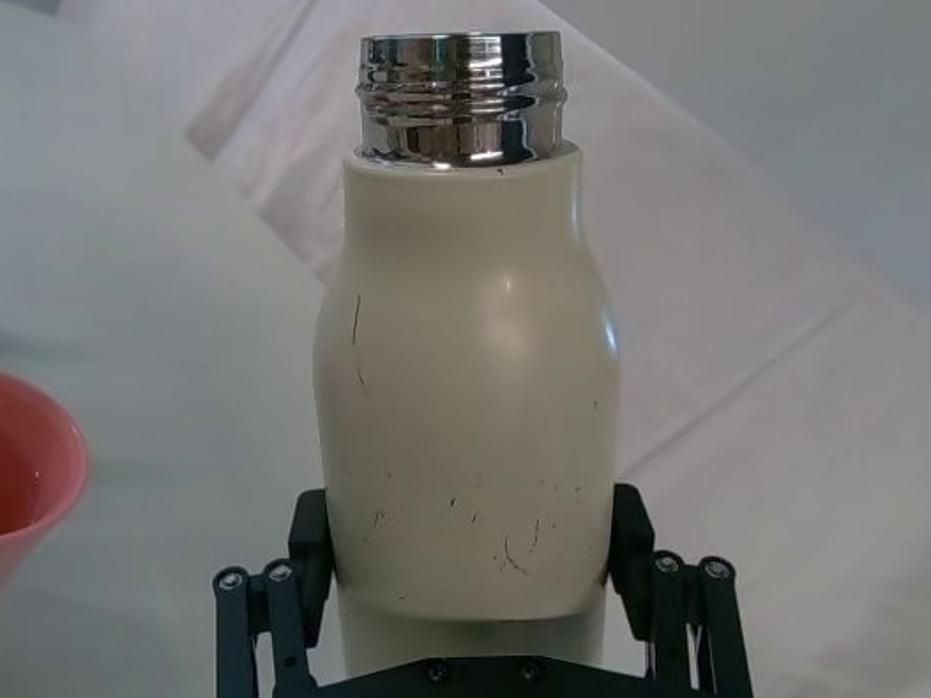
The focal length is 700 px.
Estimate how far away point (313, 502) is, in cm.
16.6
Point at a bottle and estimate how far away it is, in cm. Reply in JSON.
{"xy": [465, 336], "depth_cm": 12.9}
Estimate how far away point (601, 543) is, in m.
0.154
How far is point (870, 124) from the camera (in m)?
0.721
